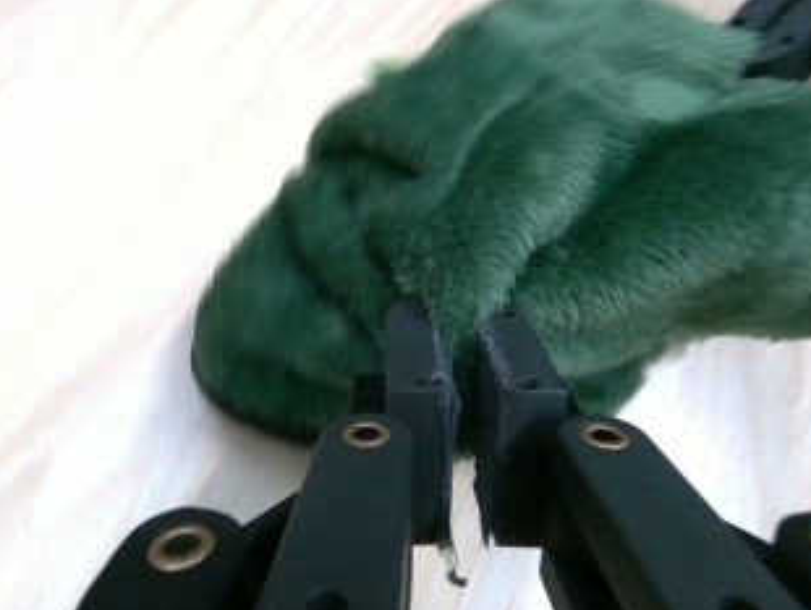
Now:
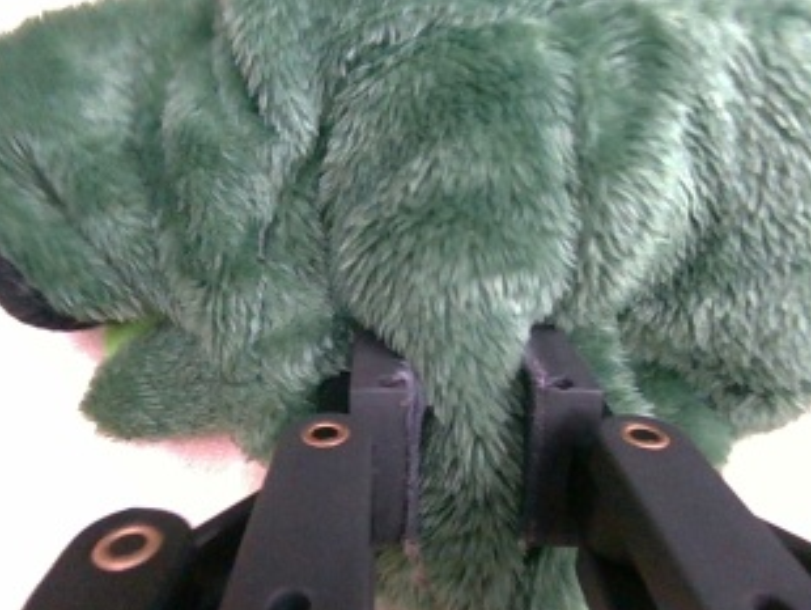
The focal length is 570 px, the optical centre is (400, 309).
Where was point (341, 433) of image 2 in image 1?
on the gripper
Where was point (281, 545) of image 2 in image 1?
on the gripper
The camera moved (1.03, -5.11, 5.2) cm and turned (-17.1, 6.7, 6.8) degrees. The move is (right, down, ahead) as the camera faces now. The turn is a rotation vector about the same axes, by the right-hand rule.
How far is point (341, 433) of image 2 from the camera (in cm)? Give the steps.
Same point in image 1: it moves with the camera, so can't triangulate
Depth ≈ 7.2 cm
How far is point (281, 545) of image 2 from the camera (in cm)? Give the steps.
Same point in image 1: it moves with the camera, so can't triangulate
Depth ≈ 5.4 cm
